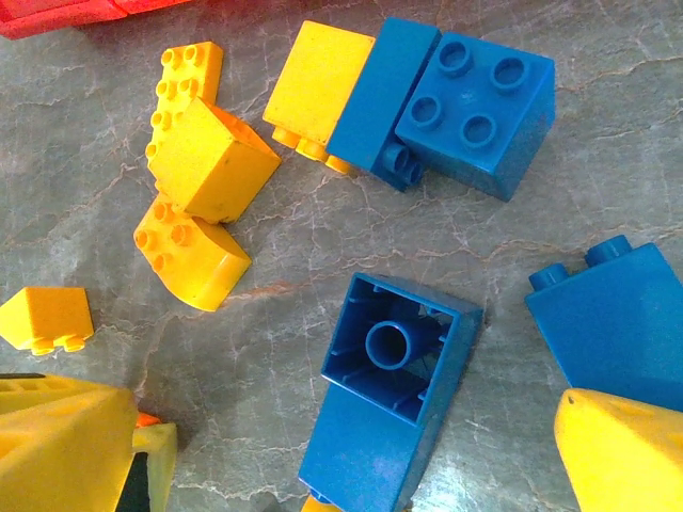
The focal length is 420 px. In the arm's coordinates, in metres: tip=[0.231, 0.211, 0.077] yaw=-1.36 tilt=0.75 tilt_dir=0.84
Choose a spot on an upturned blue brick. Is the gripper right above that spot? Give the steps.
Upturned blue brick: at (391, 363)
Going straight down, the gripper lands at: (391, 389)
Error right in the image ≈ 0.001 m
Error up in the image ≈ 0.008 m
Image right, in the arm's axes = (cos(yaw), sin(yaw)) = (cos(-1.36), sin(-1.36)) = (0.209, -0.978)
Image up, in the arm's axes = (-sin(yaw), cos(yaw)) = (0.978, 0.209)
Move = error right · image right + error up · image up = 0.001 · (0.209, -0.978) + 0.008 · (0.978, 0.209) = (0.008, 0.001) m
New position = tip + move = (0.231, 0.211) + (0.008, 0.001) = (0.239, 0.212) m
Distance to move = √(0.008² + 0.001²) = 0.008 m
Lined up (within 0.02 m)? 0.008 < 0.02, so yes
